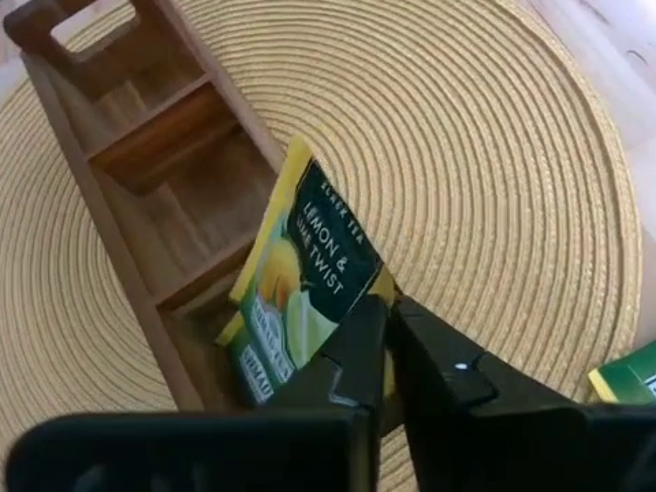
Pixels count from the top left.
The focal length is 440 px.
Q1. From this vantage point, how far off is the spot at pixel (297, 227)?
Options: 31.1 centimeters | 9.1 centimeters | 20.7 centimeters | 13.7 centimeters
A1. 13.7 centimeters

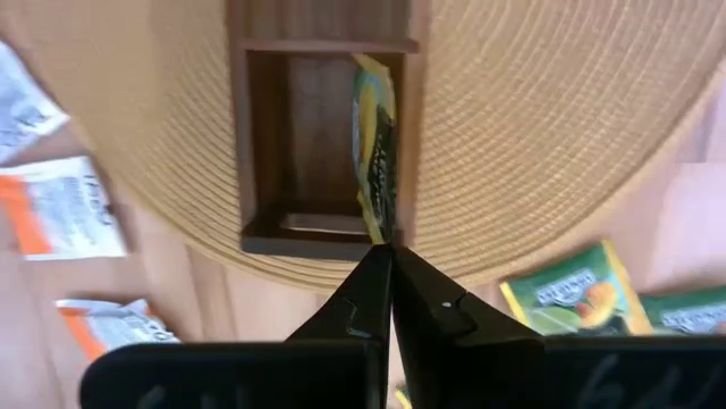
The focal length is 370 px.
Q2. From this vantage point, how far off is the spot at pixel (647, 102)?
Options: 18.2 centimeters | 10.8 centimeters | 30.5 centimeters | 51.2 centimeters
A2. 18.2 centimeters

